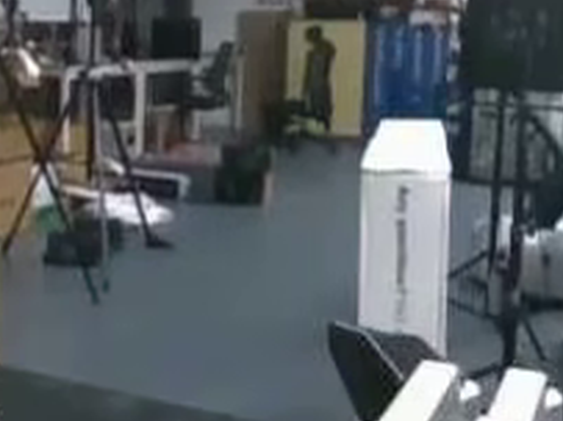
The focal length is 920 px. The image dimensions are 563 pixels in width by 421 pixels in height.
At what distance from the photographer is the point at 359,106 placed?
7.942m

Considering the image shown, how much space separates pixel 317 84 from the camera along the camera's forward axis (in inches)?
309.17

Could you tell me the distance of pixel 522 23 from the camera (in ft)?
7.098

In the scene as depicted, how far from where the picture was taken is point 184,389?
8.947 ft

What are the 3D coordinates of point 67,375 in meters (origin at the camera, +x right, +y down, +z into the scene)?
(-0.656, 0.503, 2.772)

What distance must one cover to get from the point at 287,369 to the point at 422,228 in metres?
1.759

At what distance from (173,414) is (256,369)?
2.257m

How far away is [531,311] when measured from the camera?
3662mm

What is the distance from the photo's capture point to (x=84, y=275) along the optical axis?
140.48 inches

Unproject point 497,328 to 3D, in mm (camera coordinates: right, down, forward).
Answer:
(749, 411, 3493)

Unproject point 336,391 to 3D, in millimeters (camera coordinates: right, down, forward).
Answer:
(147, 525, 2795)

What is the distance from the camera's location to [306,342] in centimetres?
319.5

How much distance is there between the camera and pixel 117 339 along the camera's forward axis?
3091 millimetres

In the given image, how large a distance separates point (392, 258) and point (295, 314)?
225.1 cm

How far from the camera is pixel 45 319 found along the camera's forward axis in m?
3.219

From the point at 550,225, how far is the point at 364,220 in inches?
112.98
